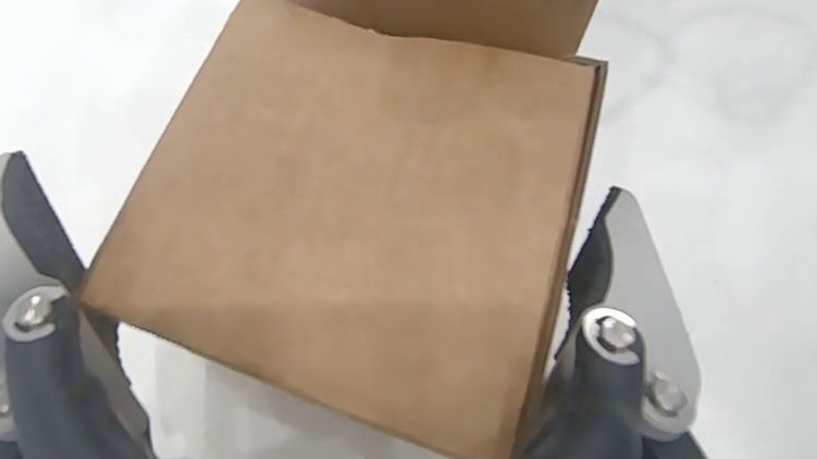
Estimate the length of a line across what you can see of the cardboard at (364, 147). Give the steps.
Physical size ≈ 8.6 cm
Edges: (195, 79), (572, 232)
Size in pixels = √((572 − 195)² + (232 − 79)²) = 407 px
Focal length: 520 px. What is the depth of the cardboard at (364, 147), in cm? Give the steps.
Distance = focal length × physical size / size in pixels = 520 × 8.6 / 407 = 11.0 cm
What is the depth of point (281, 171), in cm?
10.4
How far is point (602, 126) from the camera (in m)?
0.195
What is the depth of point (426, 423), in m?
0.089
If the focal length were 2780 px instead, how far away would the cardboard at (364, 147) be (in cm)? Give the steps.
Distance = focal length × physical size / size in pixels = 2780 × 8.6 / 407 = 58.7 cm
